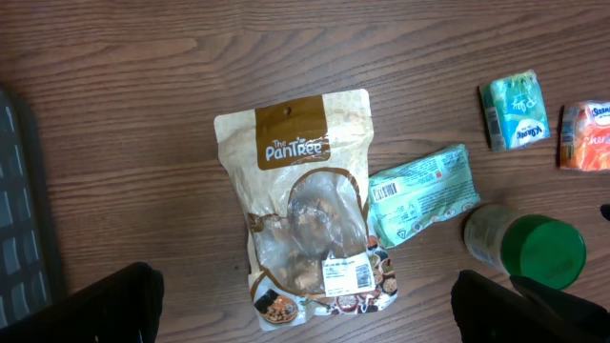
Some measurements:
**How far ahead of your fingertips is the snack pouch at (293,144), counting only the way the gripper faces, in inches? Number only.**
8

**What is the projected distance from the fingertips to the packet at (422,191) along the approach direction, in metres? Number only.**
0.21

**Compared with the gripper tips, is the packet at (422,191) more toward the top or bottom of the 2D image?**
top

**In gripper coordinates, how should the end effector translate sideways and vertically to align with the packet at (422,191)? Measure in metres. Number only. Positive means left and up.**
[-0.12, -0.09]

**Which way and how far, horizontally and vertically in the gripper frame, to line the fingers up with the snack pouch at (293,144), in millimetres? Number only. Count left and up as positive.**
[12, -32]

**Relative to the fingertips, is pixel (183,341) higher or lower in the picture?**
lower

